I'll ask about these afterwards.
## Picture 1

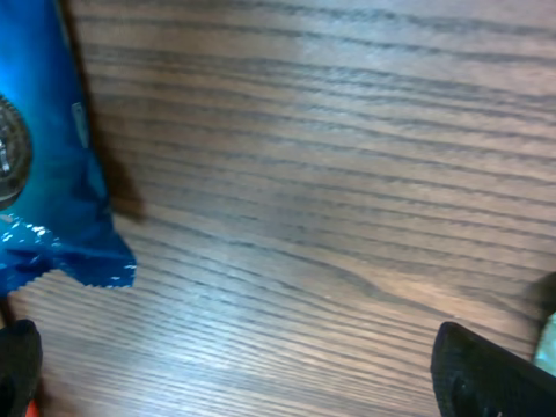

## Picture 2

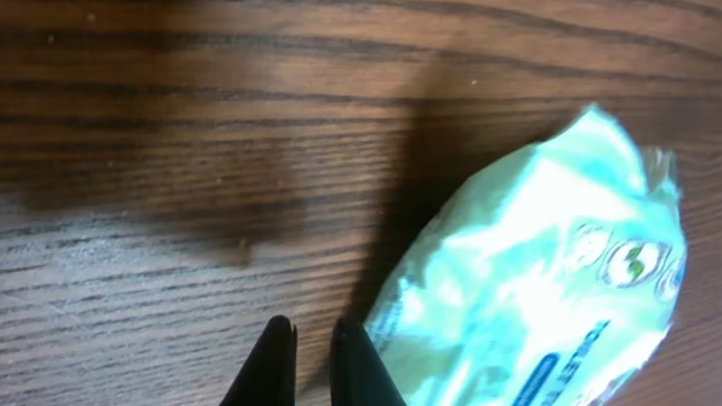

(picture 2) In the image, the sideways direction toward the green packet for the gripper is right.
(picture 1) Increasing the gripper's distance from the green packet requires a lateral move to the left.
